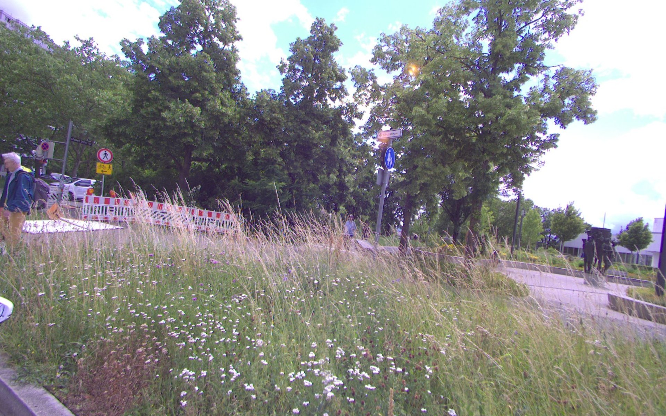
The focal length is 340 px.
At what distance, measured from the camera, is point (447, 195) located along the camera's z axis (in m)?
27.6

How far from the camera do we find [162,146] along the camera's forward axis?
15905 millimetres

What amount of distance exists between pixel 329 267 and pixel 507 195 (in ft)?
83.6

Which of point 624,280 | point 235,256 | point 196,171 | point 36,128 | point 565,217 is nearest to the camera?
point 235,256

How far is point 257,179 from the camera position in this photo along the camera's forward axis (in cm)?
1756

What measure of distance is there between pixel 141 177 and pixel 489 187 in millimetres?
18345

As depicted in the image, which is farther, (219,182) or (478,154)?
(219,182)

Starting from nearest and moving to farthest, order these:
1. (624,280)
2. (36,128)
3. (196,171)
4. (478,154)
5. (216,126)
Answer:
(478,154) < (216,126) < (196,171) < (624,280) < (36,128)

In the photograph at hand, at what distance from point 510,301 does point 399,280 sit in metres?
1.98

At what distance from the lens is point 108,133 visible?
15.7 metres

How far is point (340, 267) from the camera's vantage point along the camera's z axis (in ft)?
15.1

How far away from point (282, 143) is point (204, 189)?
20.1 ft

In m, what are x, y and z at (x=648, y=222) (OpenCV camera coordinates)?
(28.46, 0.48, 31.07)

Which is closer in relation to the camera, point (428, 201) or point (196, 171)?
point (428, 201)

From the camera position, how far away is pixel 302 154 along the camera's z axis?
1868 centimetres

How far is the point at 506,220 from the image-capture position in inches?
2751

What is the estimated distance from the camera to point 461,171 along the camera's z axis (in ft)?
48.8

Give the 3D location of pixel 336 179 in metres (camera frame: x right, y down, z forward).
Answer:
(0.10, -2.22, 20.62)

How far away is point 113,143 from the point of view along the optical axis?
1686cm

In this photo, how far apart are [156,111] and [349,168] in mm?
9800

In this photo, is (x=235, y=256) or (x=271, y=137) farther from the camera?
(x=271, y=137)

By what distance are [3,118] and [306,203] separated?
88.4 feet

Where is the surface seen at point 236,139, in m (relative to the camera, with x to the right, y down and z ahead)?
(-5.16, -3.92, 17.94)
